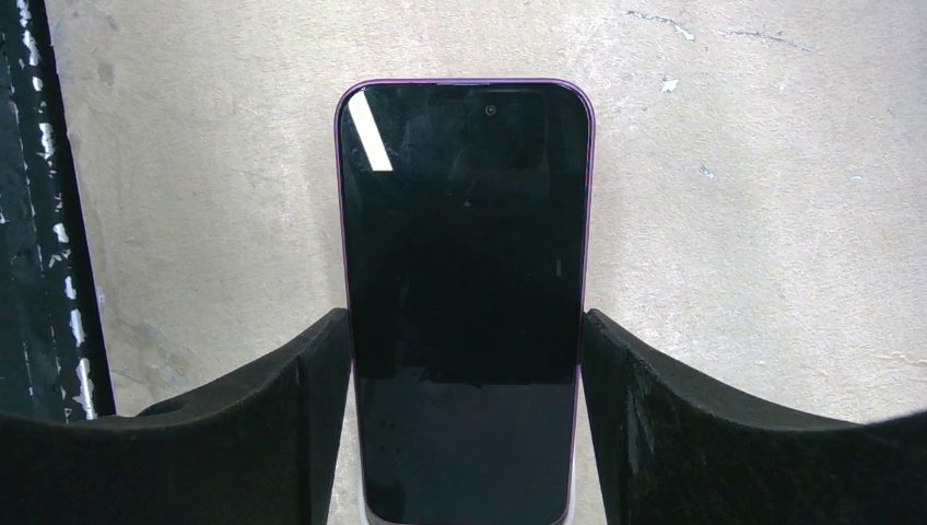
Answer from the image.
fingertip distance (the phone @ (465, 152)) (inches): 2.0
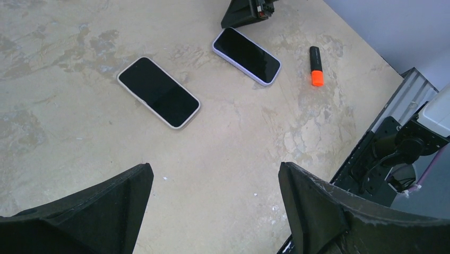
fingertip distance (the phone case @ (216, 51)) (inches): 15.2
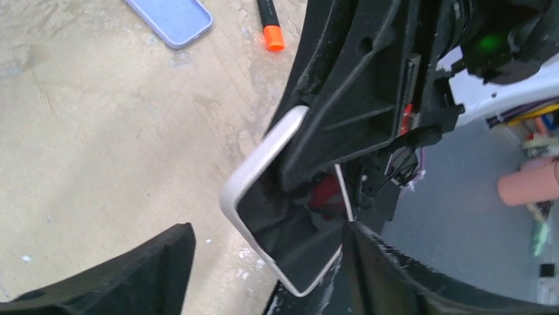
fingertip distance (the orange marker) (inches): 15.6
